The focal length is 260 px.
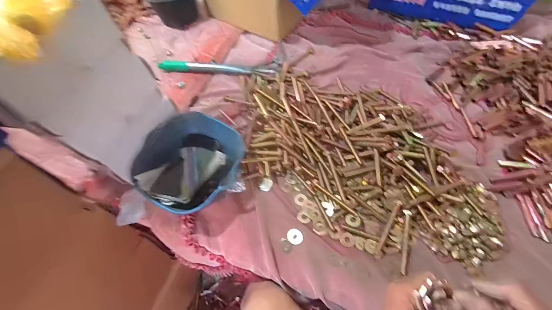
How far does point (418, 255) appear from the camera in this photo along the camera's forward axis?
446 mm

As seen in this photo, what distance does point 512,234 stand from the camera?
1.510 ft

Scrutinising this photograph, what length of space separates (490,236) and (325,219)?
282 mm

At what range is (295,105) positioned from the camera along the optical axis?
0.608 metres

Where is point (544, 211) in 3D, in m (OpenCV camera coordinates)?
(0.488, 0.103, 0.469)

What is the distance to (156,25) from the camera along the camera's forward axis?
797 millimetres

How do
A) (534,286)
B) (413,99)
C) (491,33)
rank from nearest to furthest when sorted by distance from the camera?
(534,286), (413,99), (491,33)

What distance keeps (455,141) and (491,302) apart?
35.1 cm

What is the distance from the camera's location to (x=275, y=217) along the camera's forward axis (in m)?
0.487

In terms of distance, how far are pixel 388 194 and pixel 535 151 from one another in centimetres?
31.4

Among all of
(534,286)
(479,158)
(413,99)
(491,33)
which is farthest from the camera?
(491,33)

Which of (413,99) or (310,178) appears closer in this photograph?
(310,178)

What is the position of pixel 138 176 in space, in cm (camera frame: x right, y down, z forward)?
(-24.5, 3.9, 46.0)

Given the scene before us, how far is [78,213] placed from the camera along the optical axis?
1.505 ft

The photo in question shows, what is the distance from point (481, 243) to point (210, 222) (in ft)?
1.583

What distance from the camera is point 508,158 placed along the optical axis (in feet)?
1.757

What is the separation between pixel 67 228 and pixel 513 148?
0.869 metres

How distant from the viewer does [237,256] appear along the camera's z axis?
467 mm

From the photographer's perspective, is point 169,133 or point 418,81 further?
point 418,81

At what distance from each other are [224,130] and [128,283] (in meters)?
0.437

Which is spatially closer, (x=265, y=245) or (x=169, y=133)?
(x=265, y=245)

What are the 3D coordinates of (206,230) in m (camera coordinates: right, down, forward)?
(-0.129, 0.141, 0.482)

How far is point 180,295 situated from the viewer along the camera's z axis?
33.94 inches
